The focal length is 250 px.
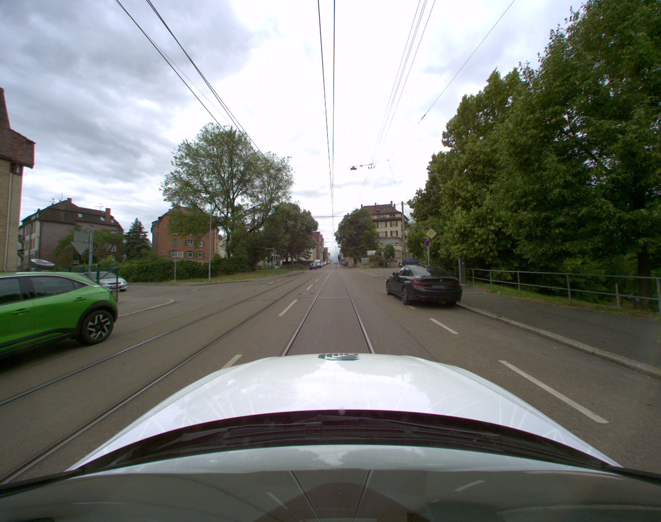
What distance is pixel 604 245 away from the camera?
5.99 meters

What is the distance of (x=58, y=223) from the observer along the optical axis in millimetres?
49870

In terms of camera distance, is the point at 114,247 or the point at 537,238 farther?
the point at 114,247

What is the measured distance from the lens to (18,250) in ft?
52.7

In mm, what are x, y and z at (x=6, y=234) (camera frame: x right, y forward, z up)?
(-20798, 15633, 1560)

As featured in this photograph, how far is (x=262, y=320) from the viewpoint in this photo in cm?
667

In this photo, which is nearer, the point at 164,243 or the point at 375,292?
the point at 375,292

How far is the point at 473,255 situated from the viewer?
12.7 m

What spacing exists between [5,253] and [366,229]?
215 ft

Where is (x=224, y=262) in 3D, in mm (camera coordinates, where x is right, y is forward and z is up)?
(-13343, 29682, -382)

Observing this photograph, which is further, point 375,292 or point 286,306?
point 375,292

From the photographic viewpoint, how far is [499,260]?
12.8 metres

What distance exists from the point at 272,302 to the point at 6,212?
19918 mm

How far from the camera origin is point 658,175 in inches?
200

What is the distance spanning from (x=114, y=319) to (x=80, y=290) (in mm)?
922

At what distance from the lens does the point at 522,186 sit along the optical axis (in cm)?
676

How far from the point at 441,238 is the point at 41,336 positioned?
17.8 meters

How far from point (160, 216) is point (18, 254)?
67.5 meters

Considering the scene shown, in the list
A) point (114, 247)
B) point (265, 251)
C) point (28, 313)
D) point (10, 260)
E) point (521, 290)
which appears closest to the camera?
point (28, 313)

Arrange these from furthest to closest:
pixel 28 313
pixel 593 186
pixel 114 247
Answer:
pixel 114 247 → pixel 593 186 → pixel 28 313

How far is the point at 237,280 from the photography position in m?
23.0

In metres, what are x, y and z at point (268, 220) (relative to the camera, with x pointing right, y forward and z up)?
(-9.03, 33.52, 5.29)

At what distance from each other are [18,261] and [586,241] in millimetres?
28550
